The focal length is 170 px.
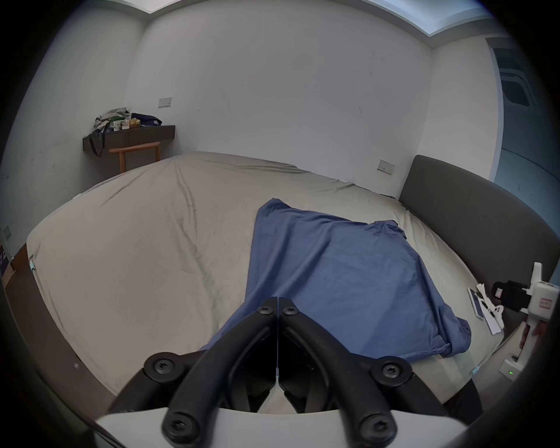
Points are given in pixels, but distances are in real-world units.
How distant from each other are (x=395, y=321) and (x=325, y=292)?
174mm

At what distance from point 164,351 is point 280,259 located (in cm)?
28.2

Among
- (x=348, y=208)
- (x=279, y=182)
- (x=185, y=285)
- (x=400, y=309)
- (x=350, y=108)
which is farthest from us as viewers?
(x=350, y=108)

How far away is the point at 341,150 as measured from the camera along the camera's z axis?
1.24 metres

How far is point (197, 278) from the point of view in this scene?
0.883 feet

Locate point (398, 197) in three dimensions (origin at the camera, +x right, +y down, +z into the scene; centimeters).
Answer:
(116.3, -27.6, 135.9)

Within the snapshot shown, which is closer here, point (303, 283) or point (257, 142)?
point (303, 283)

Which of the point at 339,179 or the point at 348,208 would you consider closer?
the point at 348,208

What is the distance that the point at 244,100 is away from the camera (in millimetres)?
1097

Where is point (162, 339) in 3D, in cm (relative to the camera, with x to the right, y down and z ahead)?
(-16.5, 16.1, 15.9)

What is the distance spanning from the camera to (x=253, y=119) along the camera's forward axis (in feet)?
3.87

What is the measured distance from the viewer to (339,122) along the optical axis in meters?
1.13

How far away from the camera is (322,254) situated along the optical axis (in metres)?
0.41

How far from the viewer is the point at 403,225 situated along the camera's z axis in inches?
29.96

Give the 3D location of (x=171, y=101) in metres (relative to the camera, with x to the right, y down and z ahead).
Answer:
(-1.042, -1.186, 1.080)

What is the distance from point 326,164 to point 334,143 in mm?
199

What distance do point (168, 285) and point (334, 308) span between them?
0.994 feet

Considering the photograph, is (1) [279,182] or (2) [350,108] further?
(2) [350,108]

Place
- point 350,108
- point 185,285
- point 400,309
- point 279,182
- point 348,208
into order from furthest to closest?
point 350,108
point 279,182
point 348,208
point 400,309
point 185,285

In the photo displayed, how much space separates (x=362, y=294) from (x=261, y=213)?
1.215 ft

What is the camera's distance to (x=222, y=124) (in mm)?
1205

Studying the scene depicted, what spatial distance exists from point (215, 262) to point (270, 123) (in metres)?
1.26

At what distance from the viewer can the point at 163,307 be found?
0.20 meters
